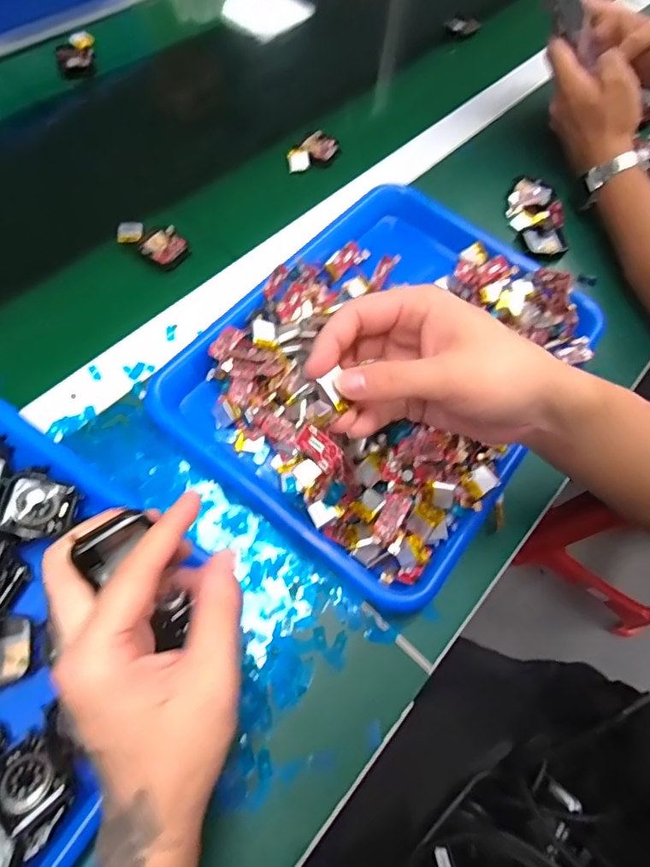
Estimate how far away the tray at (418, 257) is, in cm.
41.0
